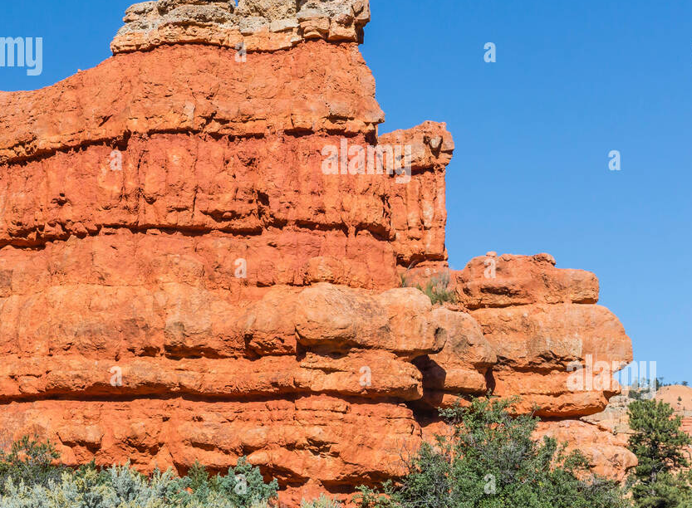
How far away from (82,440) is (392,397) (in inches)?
333

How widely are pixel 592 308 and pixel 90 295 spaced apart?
59.4 ft

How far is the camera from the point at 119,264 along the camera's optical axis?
3069 cm

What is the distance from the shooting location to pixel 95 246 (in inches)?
1221

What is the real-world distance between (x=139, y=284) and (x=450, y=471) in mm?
10202

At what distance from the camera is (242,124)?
31.6m

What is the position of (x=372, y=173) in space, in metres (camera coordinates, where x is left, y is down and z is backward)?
(-0.79, -2.37, -31.02)

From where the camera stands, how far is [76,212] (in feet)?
105

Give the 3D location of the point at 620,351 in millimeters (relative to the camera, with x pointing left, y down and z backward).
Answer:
(-9856, 3494, -37764)

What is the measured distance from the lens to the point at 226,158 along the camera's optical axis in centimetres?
3133

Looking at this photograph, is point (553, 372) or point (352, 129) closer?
point (352, 129)

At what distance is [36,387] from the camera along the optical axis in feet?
98.1

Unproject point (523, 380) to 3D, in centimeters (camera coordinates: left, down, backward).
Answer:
(-636, 452, -3779)

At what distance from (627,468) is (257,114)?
58.6 ft

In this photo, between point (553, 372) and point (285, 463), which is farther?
point (553, 372)

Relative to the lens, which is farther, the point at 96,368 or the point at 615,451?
the point at 615,451

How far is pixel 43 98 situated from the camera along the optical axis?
1356 inches

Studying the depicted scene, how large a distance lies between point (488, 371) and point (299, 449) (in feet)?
37.0

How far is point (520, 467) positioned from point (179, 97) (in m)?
14.7

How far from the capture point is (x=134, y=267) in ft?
100

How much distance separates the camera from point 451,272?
136ft
